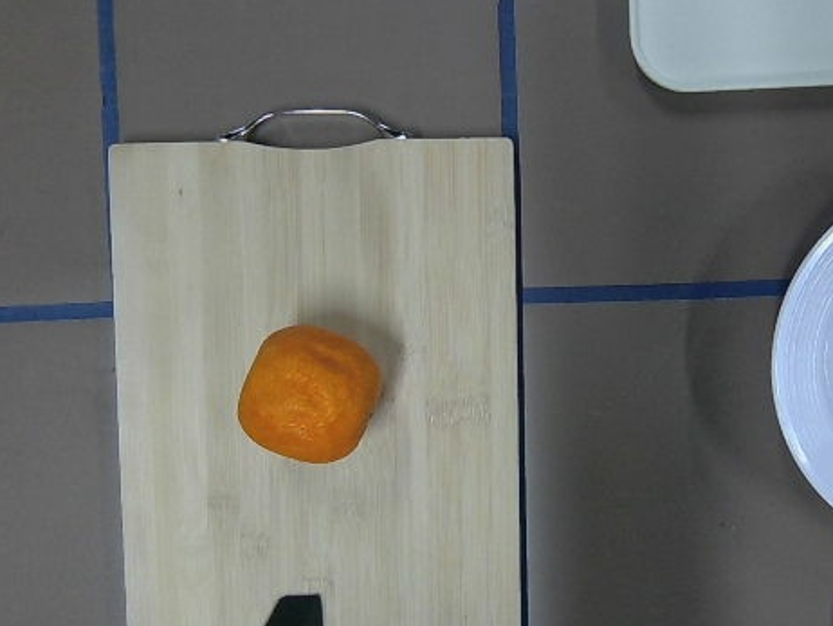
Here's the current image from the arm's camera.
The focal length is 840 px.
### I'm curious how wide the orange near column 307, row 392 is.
Approximately 6.7 cm.

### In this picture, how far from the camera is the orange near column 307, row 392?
Roughly 43.7 cm from the viewpoint.

